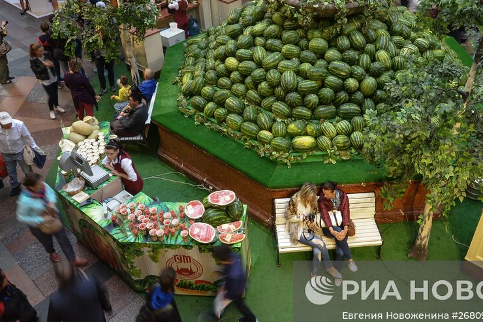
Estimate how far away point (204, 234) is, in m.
5.832
